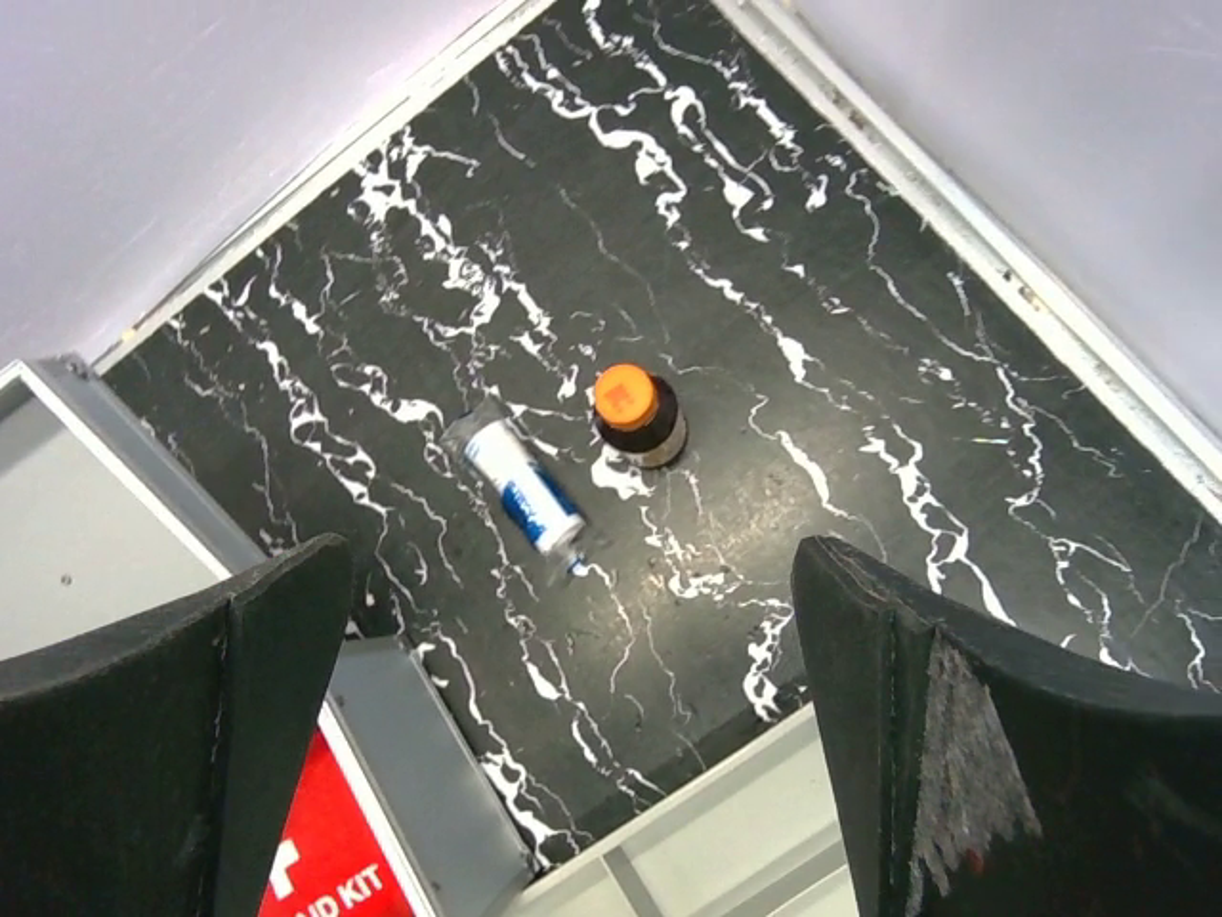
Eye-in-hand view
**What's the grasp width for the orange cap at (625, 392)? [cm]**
3.0 cm.

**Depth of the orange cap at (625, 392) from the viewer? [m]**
0.357 m.

